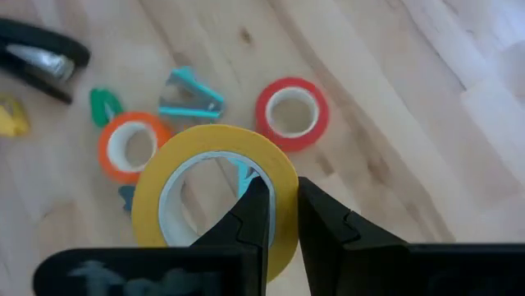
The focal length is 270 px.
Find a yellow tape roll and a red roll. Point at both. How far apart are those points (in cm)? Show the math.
Yellow tape roll: at (208, 141), depth: about 10.7 cm
Red roll: at (289, 87), depth: about 24.8 cm
Difference across the image: about 7.1 cm
Depth difference = 24.8 - 10.7 = 14.1 cm
Straight-line distance = sqrt(difference across the image^2 + depth difference^2) = sqrt(7.1^2 + 14.1^2) = 15.8 cm
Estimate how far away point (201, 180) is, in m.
0.242
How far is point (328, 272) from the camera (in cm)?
7.0
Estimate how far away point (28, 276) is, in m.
0.236
